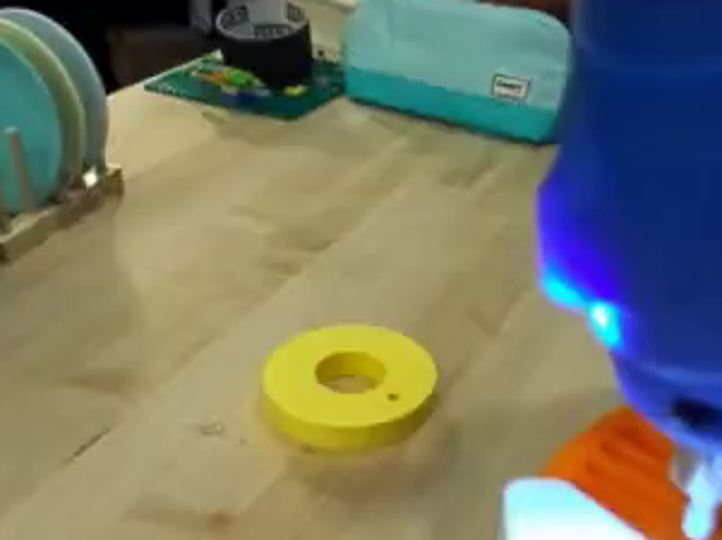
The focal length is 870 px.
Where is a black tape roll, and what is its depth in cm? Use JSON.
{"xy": [260, 27], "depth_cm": 81.4}
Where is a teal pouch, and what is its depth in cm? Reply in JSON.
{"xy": [456, 61], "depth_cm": 76.9}
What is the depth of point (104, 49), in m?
2.293
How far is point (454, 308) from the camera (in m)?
0.537
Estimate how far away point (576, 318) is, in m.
0.537
